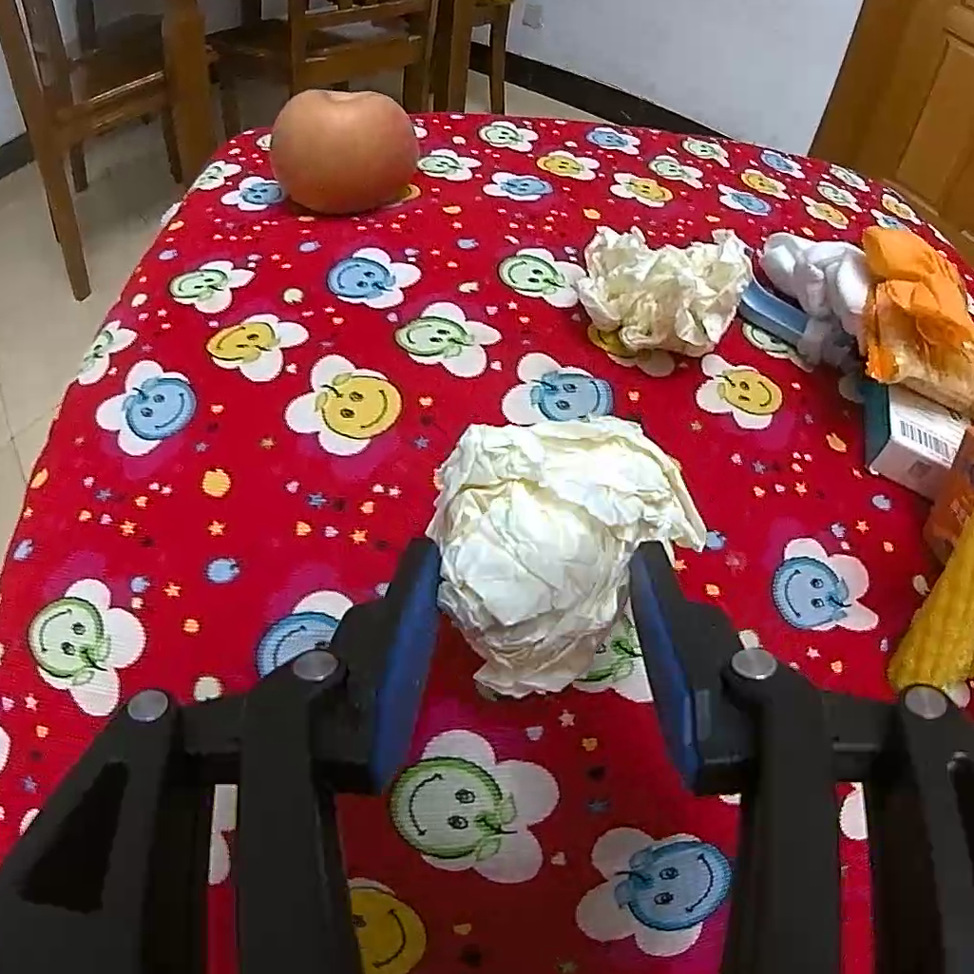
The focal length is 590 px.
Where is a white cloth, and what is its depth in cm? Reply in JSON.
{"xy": [542, 512], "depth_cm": 10.7}
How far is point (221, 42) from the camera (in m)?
0.970
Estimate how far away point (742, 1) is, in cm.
135.6
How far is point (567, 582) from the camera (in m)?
0.104
